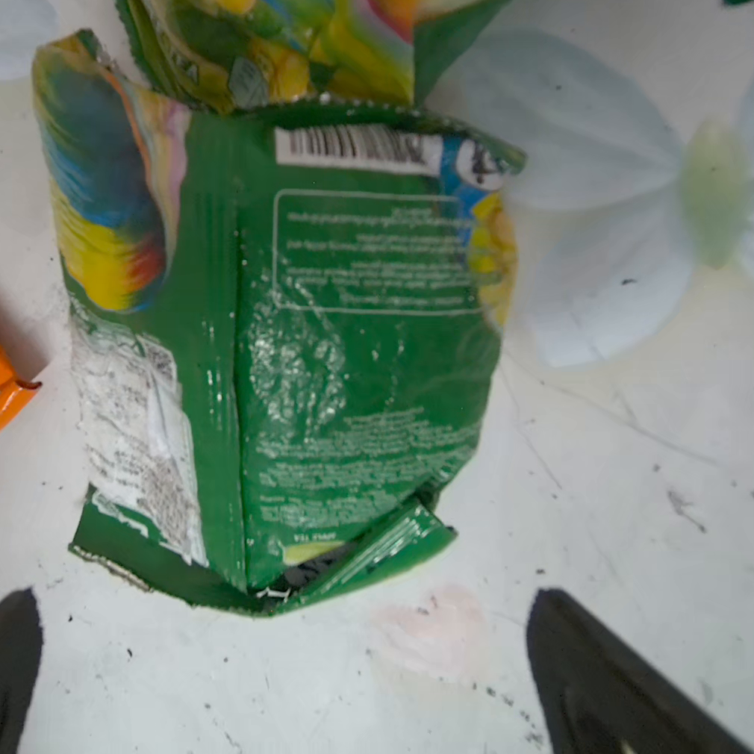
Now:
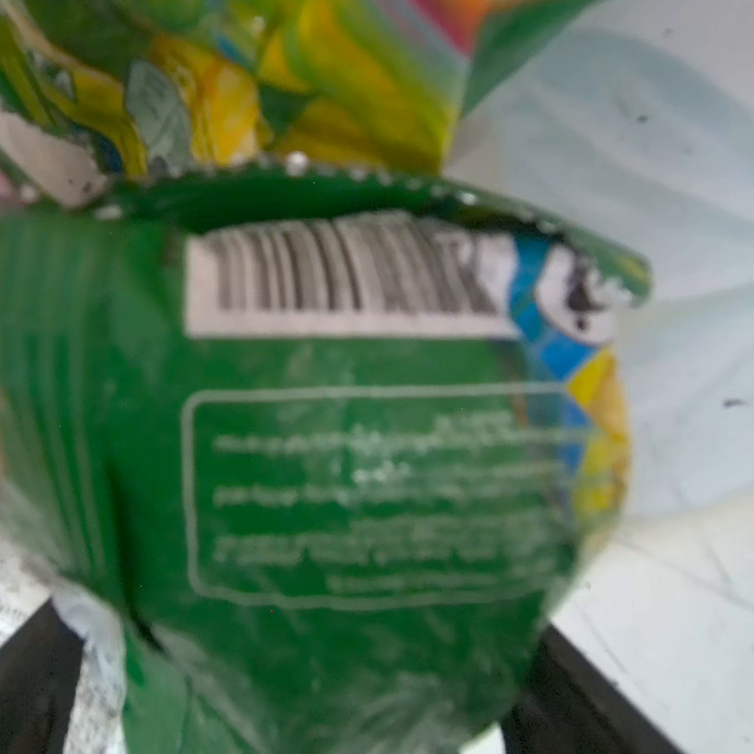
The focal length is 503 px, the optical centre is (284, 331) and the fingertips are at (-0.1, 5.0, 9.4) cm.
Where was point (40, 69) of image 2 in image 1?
[178, 65]
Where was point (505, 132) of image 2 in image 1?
[469, 99]
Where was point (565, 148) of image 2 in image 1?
[510, 109]
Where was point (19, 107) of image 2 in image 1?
[162, 89]
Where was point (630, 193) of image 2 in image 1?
[553, 137]
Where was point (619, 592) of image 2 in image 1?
[556, 426]
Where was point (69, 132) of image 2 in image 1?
[187, 102]
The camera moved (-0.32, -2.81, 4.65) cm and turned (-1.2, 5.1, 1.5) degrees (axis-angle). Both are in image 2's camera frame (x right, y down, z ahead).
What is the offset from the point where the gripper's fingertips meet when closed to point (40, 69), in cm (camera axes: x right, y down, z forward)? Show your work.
Match in image 1: (178, 65)
Lens distortion: small
With the camera's turn undone = (178, 65) rotated by (1.2, -5.1, -1.5) degrees = (121, 48)
Parallax in x = 121 − 40 = 81 px
Pixels from centre = 121 − 284 = -163 px
Depth = (focal length × move right − pixels from centre × move ahead) / parallax = (503 × (-0.32) − (-163) × 4.65) / 81 = (-160.96 − (-757.95)) / 81 = 596.99 / 81 = 7.4 cm
Right of the camera ≈ -3.6 cm
Down from the camera ≈ -3.6 cm
Offset = (right, down, depth) − fingertips = (-3.6, -3.6, 7.4) − (-0.1, 5.0, 9.4) = (-3.5, -8.6, -2.0) cm
Is that point where the fingertips would close? no
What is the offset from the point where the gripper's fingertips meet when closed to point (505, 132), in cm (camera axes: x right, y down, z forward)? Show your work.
Match in image 1: (469, 99)
Lens distortion: small
With the camera's turn undone = (469, 99) rotated by (1.2, -5.1, -1.5) degrees = (415, 89)
Parallax in x = 415 − 505 = -90 px
Pixels from centre = 415 − 284 = 131 px
Depth = (focal length × move right − pixels from centre × move ahead) / parallax = (503 × (-0.32) − 131 × 4.65) / (-90) = (-160.96 − 609.15) / (-90) = -770.11 / (-90) = 8.6 cm
Right of the camera ≈ 3.8 cm
Down from the camera ≈ -3.2 cm
Offset = (right, down, depth) − fingertips = (3.8, -3.2, 8.6) − (-0.1, 5.0, 9.4) = (3.9, -8.2, -0.8) cm
Is that point where the fingertips would close? no
